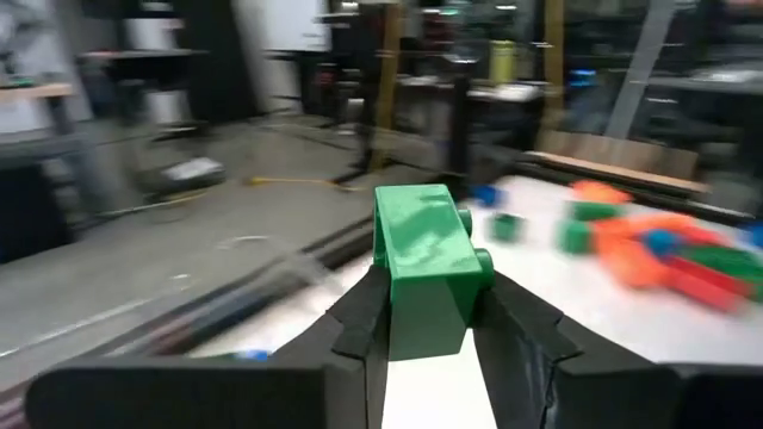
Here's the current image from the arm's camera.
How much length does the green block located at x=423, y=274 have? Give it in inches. 1.9 inches end to end.
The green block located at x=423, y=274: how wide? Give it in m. I'd estimate 0.022 meters.
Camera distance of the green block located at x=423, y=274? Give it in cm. About 8.8 centimeters.
